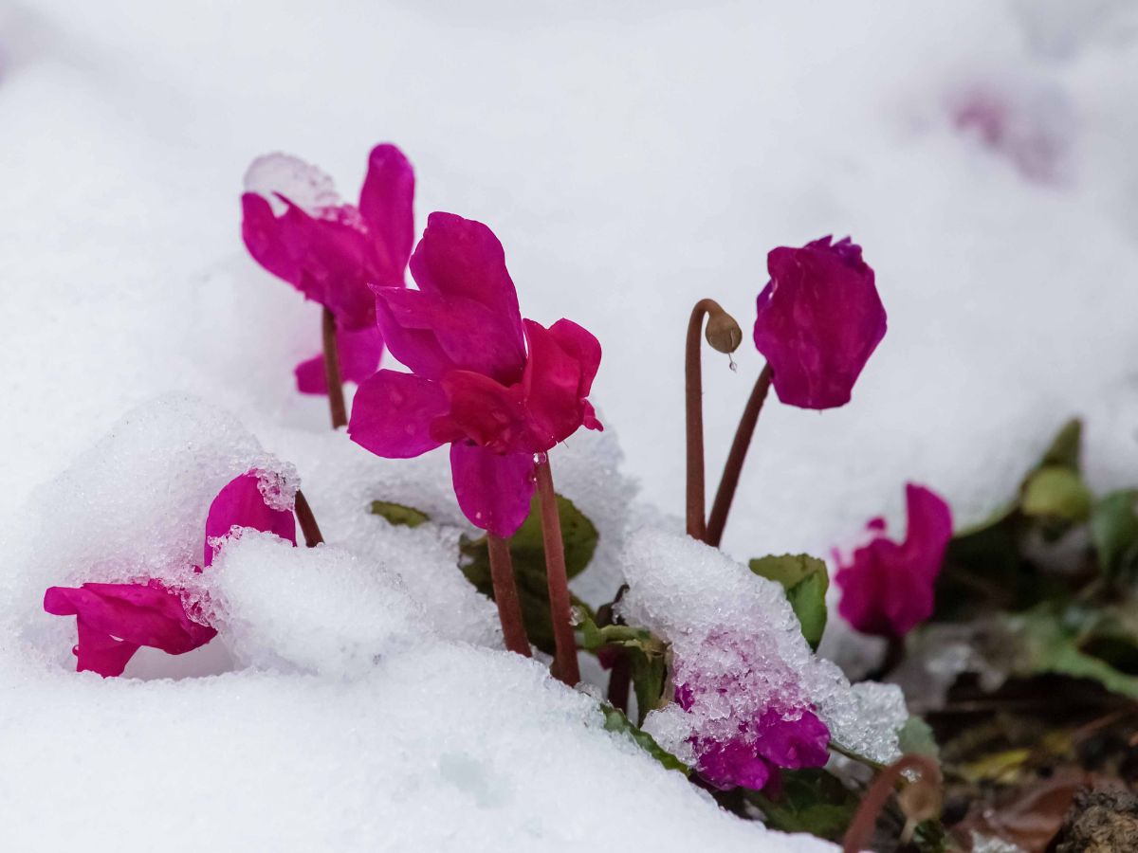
The distance between the camera and the flower stalk at (693,399) comes out to 204mm.
The segment joining the drooping flower bud at (818,320) and the flower stalk at (693,399) has a length of 17mm.
Measured in 3D, the distance from pixel (448,253) to the magenta cyclamen flower at (473,374) is 13mm.
The segment joining pixel (347,238) and pixel (193,622) has a length of 48mm.
The camera is separated from the drooping flower bud at (818,320) by 195mm.
In camera coordinates, the magenta cyclamen flower at (473,374) has a depth of 179mm.
The camera is separated from pixel (472,328) by 183mm.
